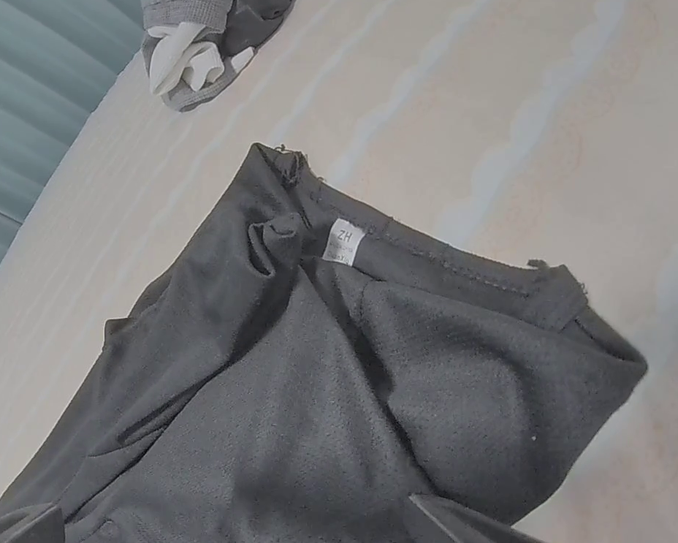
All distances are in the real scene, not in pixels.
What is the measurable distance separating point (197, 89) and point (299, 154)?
0.706 feet

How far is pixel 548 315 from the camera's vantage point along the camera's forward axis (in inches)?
4.22

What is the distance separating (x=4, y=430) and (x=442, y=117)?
552 millimetres

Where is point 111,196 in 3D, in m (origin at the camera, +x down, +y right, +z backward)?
(-0.102, -0.278, -0.418)

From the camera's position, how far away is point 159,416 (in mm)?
164

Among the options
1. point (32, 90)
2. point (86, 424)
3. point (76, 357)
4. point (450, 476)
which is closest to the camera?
point (450, 476)

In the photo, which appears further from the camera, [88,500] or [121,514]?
[88,500]

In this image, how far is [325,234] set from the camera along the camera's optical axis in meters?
0.180

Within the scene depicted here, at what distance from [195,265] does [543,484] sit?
166 millimetres

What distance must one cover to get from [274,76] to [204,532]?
0.314m

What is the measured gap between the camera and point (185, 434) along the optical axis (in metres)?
0.152

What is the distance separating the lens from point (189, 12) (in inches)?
11.56

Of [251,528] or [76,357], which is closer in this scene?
[251,528]

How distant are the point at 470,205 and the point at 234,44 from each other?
0.307m

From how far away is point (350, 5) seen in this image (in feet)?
0.926

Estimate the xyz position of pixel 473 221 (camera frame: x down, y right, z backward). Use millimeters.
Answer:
(-18, 50, -143)

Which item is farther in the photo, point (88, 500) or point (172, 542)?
point (88, 500)

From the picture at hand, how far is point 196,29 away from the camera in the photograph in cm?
30.8

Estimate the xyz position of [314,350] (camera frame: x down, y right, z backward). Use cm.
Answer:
(2.8, -0.8, -13.7)

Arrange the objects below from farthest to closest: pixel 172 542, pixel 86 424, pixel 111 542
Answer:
pixel 86 424 → pixel 111 542 → pixel 172 542

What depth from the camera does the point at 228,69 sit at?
34.1 cm

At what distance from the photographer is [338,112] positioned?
22.2 cm

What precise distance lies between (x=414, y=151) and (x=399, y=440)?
123 millimetres
